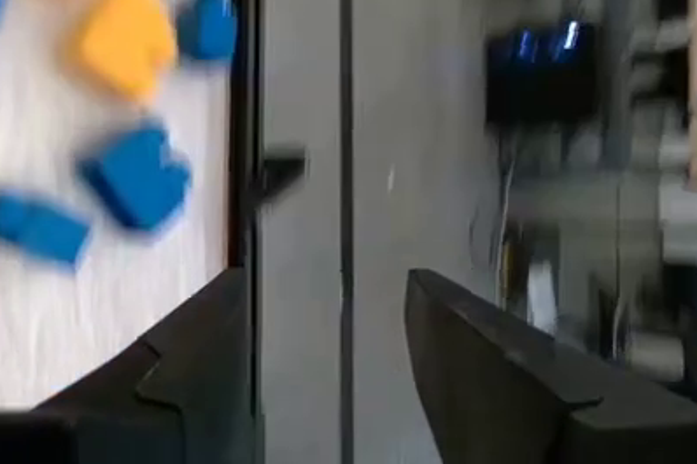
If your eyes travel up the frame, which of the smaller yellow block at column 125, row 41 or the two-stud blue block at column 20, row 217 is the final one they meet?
the smaller yellow block
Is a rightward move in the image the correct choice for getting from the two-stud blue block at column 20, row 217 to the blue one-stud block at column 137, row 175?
yes
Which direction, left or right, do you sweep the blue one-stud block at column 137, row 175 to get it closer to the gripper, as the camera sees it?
right
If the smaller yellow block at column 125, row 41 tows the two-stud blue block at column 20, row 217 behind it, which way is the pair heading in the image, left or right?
right
